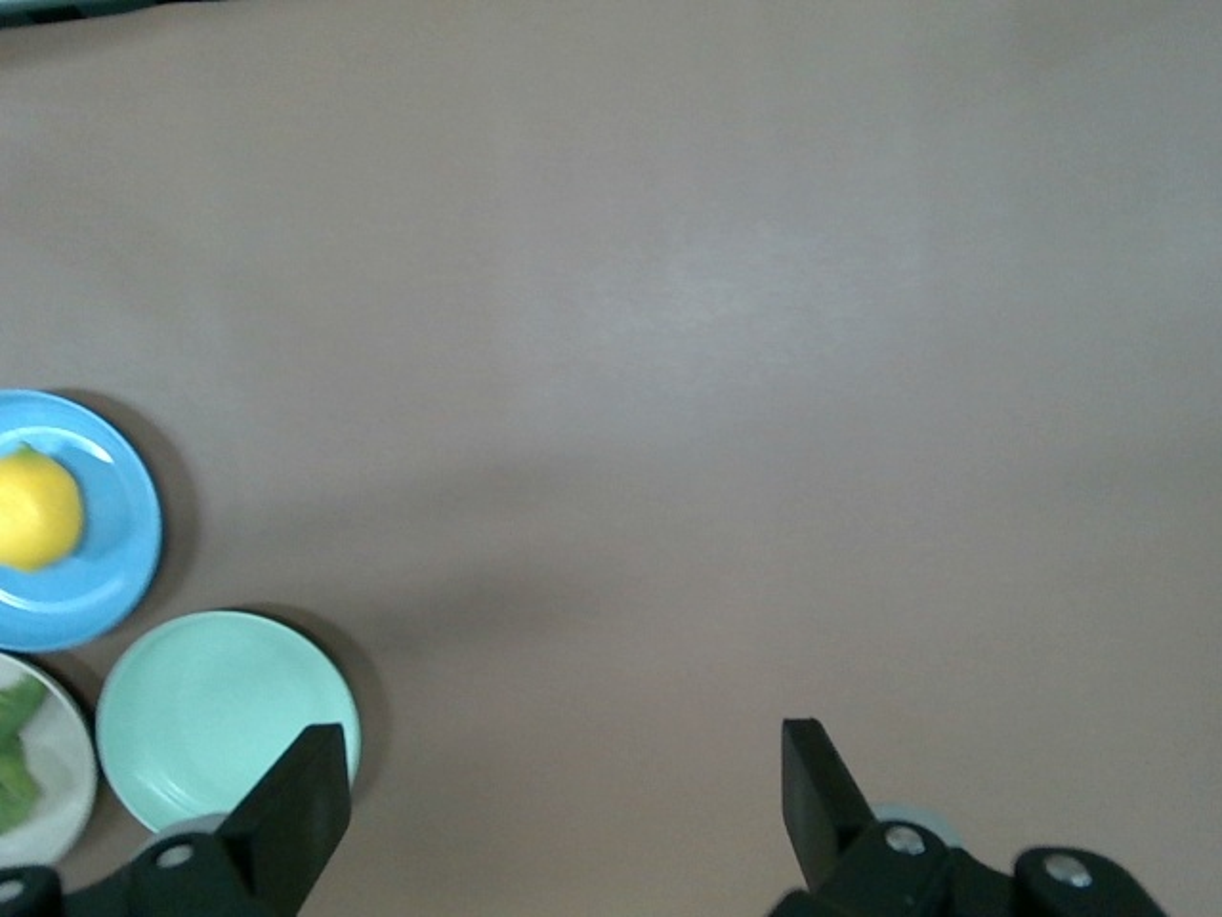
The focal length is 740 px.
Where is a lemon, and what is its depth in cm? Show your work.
Pixel: (37, 509)
Endpoints: (42, 455), (42, 568)
Size in pixels = 568 - 455 = 113 px
True size ≈ 8.3 cm
Distance = focal length · true size / size in pixels = 740 · 8.3 / 113 = 54.4 cm
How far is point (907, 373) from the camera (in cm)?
57.0
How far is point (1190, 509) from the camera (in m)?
0.585
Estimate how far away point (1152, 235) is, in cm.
56.1
